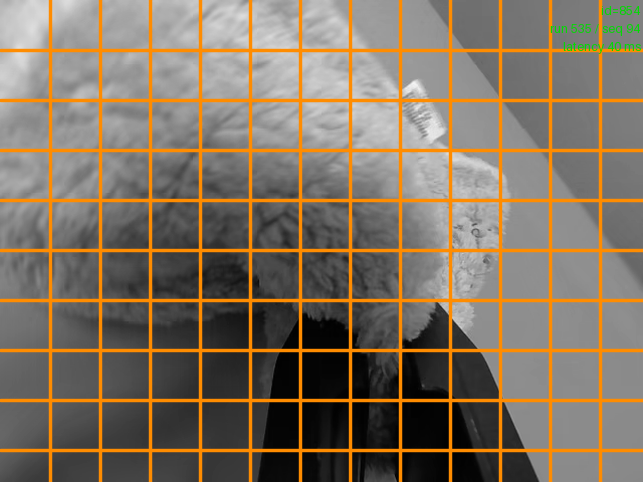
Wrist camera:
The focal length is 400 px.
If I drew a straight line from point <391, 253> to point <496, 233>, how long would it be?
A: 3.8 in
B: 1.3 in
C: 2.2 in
A
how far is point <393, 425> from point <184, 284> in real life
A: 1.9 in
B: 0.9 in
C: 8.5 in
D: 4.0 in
A
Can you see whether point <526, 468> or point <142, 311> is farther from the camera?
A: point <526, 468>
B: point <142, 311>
B
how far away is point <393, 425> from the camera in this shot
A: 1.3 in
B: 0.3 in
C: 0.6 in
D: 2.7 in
D
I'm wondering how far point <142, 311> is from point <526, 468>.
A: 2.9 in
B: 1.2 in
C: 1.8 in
A
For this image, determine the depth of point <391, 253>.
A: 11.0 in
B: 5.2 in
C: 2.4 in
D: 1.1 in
C
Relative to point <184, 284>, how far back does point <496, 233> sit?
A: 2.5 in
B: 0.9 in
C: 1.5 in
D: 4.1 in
A
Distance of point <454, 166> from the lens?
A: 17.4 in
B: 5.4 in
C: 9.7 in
B
